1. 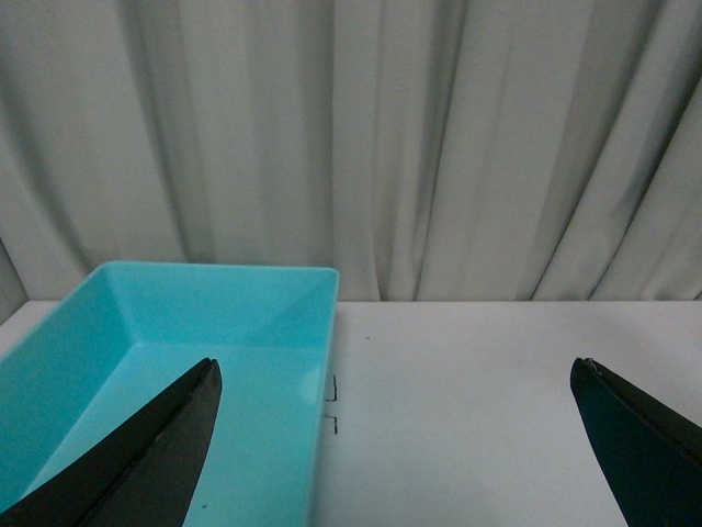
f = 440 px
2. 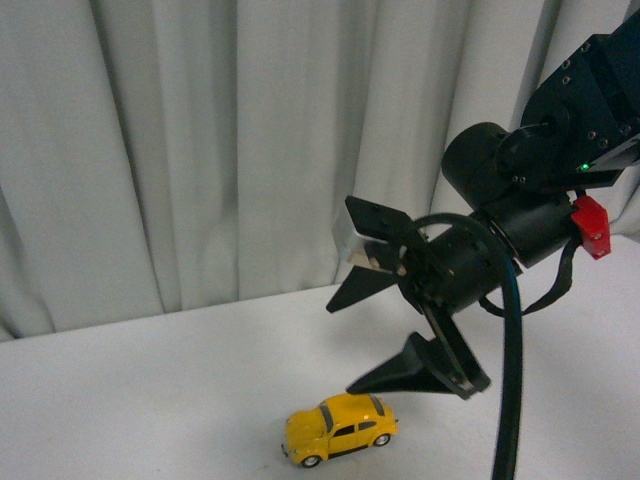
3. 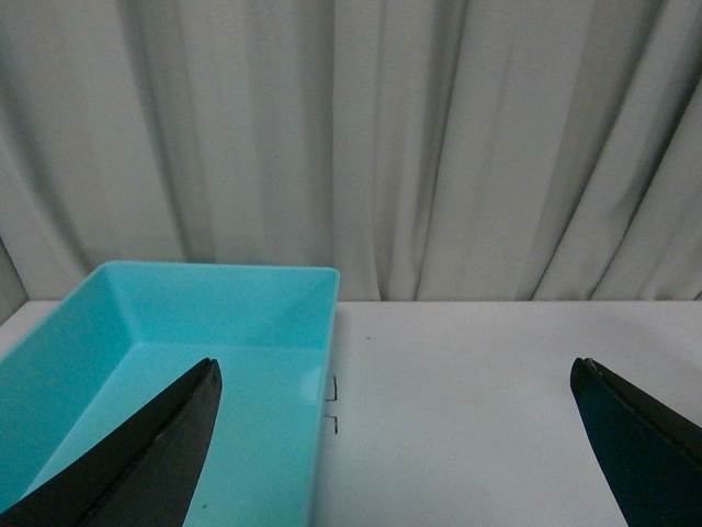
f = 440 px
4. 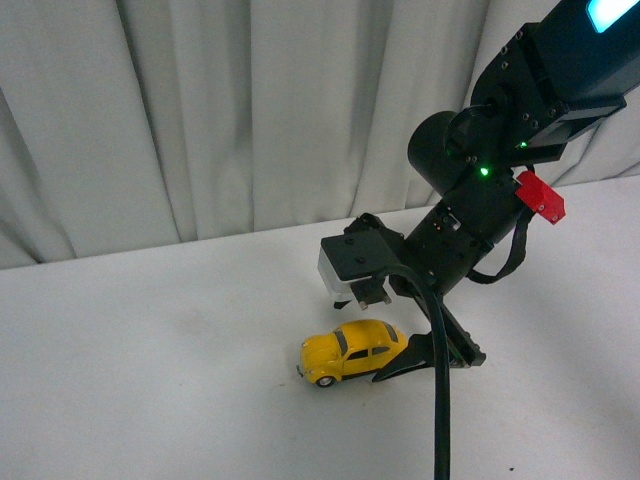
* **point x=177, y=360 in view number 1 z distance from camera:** 18.4 inches.
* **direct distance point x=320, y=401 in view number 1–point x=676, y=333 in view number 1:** 18.5 inches.
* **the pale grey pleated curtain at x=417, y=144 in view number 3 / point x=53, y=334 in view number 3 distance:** 15.0 inches.
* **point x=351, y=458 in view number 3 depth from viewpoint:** 14.6 inches.
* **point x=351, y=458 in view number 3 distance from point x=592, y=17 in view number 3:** 17.5 inches.
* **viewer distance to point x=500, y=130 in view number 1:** 16.9 inches.
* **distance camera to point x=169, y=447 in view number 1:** 3.0 inches.
